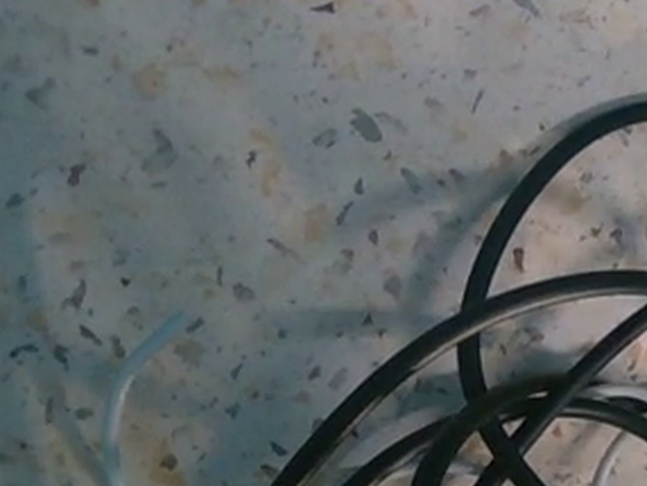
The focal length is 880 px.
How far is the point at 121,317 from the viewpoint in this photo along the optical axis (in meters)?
0.11

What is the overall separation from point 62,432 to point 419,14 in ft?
0.24

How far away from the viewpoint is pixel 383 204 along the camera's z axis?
0.12 metres

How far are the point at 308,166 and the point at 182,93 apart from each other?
18 millimetres

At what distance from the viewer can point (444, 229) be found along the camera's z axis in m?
0.12

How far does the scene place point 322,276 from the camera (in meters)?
0.12

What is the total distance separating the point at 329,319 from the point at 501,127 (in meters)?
0.04

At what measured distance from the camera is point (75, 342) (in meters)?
0.11

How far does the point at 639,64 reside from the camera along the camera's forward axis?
0.14m

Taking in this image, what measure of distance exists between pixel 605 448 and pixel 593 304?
2.3cm

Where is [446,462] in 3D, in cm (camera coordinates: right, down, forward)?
(1.6, 2.9, 11.2)

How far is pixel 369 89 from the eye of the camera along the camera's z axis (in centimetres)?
12.3

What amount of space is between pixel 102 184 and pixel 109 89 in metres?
0.01

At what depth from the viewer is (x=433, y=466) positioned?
112mm

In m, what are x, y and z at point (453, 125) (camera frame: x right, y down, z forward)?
(0.019, -0.017, 0.126)

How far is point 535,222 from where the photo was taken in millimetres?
129

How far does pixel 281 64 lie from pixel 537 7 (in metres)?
0.04

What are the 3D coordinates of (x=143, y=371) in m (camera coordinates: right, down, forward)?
(-0.022, 0.016, 0.114)
